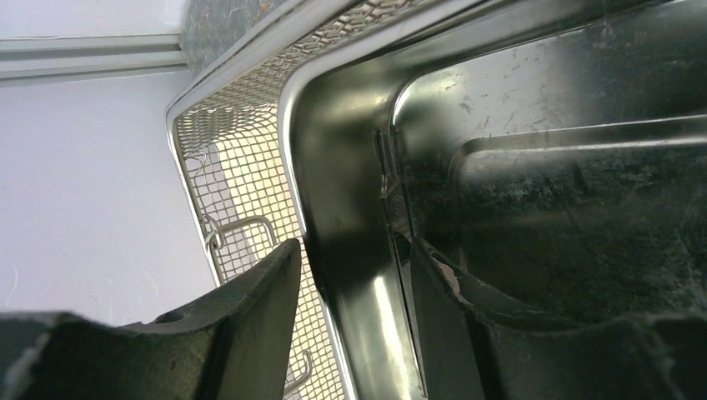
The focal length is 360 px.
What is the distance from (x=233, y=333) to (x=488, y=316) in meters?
0.050

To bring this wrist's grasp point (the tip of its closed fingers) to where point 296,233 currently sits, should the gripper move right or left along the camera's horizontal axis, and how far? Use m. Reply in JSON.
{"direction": "left", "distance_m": 0.037}

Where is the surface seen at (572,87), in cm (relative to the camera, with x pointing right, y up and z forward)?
(5.5, 2.9, 9.3)

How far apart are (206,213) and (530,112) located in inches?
6.45

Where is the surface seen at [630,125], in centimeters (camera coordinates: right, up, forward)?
(6.6, 1.8, 8.6)

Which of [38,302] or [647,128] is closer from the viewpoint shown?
[647,128]

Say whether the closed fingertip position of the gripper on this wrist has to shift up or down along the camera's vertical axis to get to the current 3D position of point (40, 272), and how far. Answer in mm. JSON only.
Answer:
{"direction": "down", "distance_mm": 46}

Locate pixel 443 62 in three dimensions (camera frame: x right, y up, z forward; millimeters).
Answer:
(27, 44, 114)

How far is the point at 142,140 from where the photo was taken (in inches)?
15.18

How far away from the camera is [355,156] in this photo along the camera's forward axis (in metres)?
0.127

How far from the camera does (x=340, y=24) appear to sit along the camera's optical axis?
7.4 cm

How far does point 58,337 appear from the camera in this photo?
3.3 cm

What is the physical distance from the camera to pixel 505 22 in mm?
93

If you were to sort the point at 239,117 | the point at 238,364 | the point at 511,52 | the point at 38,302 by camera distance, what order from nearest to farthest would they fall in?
1. the point at 238,364
2. the point at 511,52
3. the point at 239,117
4. the point at 38,302

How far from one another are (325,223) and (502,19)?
80 mm

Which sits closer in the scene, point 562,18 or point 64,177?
point 562,18

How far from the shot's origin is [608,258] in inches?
3.82

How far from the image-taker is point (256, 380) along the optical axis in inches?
3.18

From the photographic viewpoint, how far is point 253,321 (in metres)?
0.080

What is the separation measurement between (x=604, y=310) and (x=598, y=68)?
0.065 metres

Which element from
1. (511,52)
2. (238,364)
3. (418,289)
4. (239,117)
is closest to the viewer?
(238,364)

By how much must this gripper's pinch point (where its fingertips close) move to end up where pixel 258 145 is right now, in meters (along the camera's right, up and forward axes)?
(-0.057, 0.051, 0.062)

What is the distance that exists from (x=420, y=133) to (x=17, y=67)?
1.322 ft

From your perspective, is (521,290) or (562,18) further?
(521,290)

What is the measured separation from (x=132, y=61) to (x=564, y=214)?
43.6cm

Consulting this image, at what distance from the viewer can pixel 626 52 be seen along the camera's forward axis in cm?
8.3

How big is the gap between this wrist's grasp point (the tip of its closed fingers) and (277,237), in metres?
0.085
